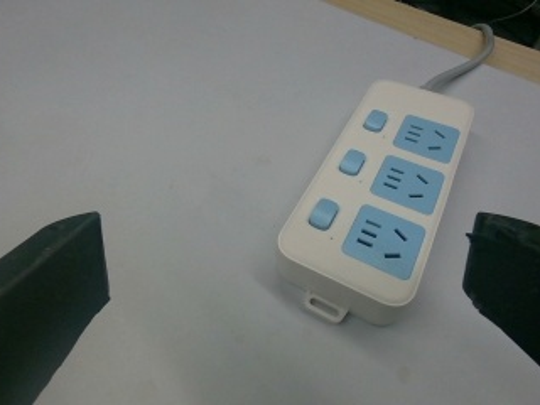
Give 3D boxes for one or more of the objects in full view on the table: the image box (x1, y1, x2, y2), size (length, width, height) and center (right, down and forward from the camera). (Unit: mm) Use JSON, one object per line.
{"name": "white power strip", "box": [277, 81, 474, 324], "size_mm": [163, 69, 31], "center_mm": [67, -8, 224]}

